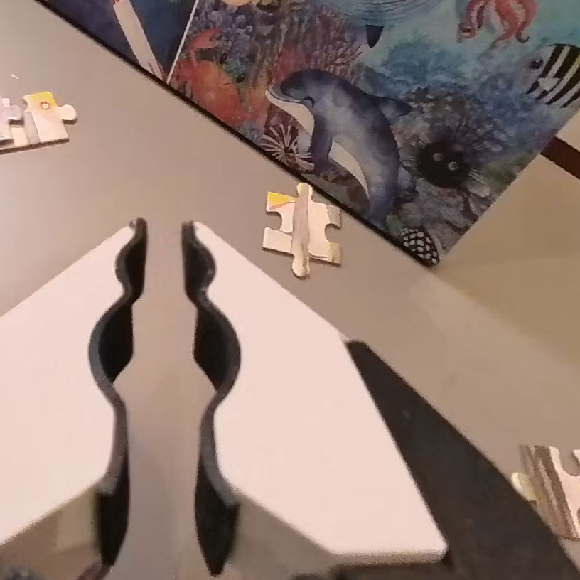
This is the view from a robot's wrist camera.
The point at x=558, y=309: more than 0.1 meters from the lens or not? Yes.
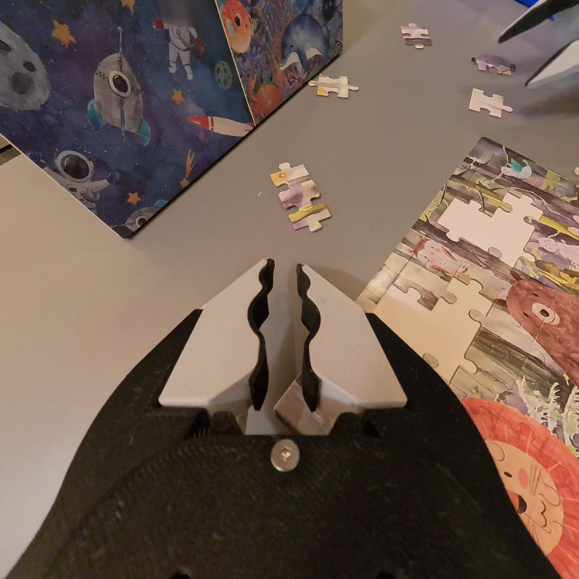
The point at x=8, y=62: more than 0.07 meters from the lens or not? Yes.
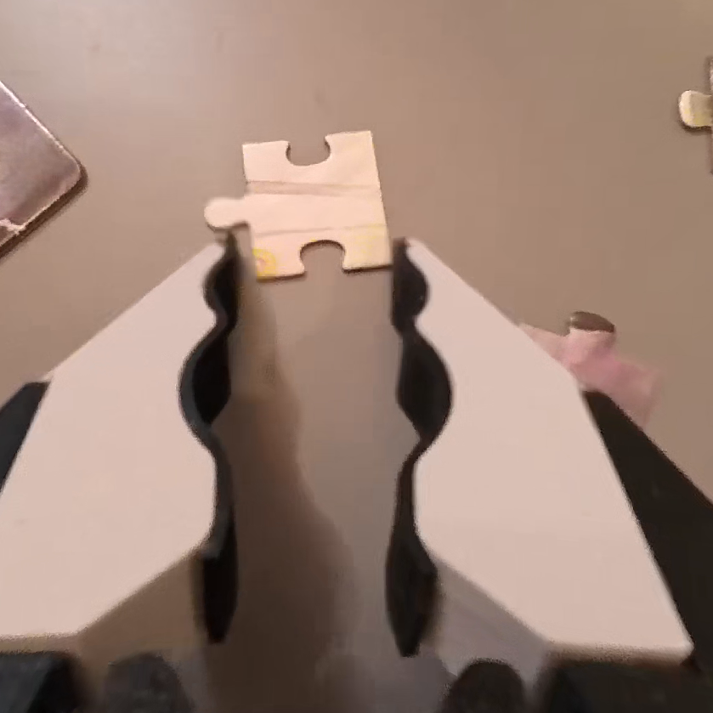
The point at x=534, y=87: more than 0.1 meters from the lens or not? Yes.
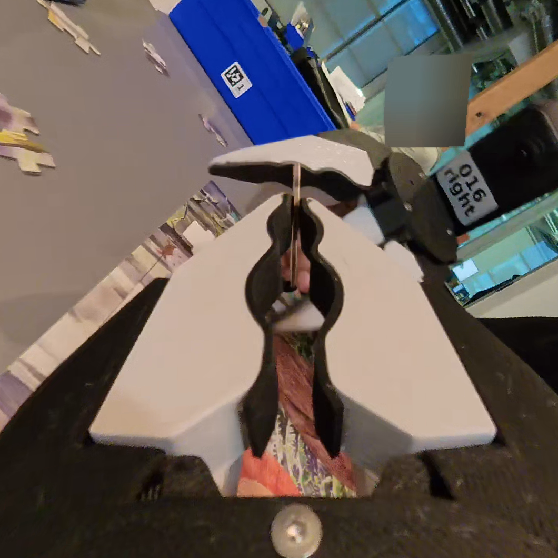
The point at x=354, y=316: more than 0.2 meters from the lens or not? No.
